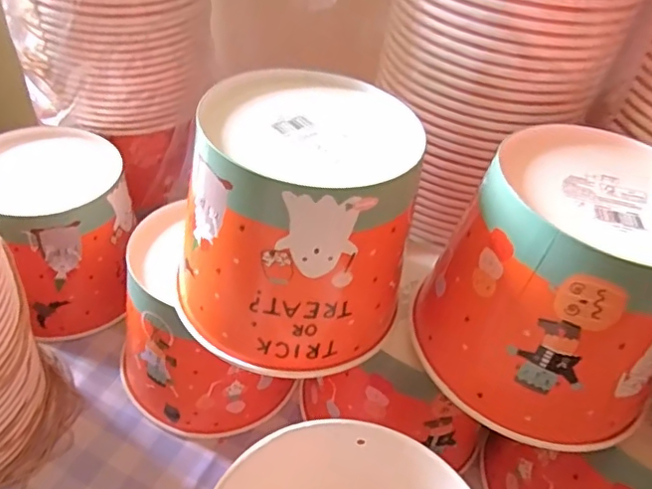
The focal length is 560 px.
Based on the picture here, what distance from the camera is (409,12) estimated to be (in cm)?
39.1

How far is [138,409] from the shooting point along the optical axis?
46.8 cm

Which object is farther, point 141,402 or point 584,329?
point 141,402

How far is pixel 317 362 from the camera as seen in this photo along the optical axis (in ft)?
1.152

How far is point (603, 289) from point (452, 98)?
17.2cm

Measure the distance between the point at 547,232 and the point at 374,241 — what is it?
0.088m

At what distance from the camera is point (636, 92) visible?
36.9 cm

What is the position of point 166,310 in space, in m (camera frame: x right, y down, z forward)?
(-0.112, 0.046, 0.387)

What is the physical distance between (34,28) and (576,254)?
478 mm

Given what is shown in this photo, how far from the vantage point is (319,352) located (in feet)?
1.136

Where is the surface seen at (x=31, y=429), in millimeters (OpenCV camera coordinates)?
(-233, 147, 433)

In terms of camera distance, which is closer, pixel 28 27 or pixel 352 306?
pixel 352 306

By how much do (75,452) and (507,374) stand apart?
33.3 centimetres

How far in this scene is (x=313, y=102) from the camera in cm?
35.9

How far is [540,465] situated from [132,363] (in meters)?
0.322

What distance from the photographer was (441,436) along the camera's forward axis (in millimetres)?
416

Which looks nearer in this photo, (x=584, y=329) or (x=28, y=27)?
(x=584, y=329)

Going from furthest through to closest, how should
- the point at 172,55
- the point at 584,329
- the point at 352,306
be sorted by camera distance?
the point at 172,55 → the point at 352,306 → the point at 584,329

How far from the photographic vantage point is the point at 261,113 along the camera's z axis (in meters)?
0.340

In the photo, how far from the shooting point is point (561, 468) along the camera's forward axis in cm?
39.1

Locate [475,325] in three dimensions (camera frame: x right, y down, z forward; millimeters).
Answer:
(88, 48, 334)

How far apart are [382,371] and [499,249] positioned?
15.6 centimetres

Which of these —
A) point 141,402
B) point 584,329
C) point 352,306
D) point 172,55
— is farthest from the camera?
point 172,55
